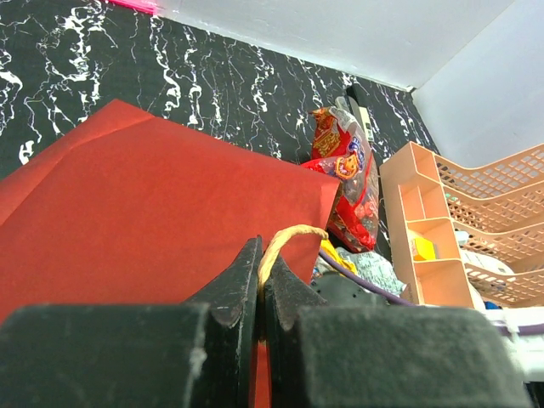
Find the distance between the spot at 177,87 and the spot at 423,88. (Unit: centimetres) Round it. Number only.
79
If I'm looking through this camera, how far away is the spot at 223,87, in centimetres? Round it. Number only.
61
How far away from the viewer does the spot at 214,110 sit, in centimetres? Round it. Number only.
57
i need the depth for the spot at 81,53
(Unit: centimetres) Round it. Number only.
50
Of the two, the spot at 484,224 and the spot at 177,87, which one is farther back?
spot at 484,224
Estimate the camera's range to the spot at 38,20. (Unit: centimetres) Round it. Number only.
49
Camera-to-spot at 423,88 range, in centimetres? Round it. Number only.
100
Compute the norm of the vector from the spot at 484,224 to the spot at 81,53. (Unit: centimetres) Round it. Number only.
83
